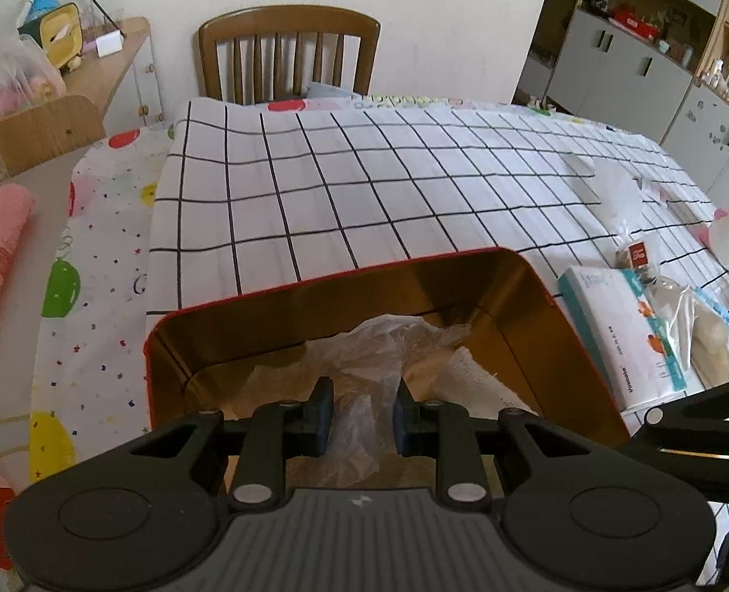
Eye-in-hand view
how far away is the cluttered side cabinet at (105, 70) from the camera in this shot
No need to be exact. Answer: That's 16in.
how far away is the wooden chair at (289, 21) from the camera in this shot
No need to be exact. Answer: That's 27in.
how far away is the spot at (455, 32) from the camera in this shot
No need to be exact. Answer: That's 37in.
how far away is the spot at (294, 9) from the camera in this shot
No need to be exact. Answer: That's 26in.
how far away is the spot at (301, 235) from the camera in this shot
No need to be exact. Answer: That's 10in.
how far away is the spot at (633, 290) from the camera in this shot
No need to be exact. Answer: That's 9in.
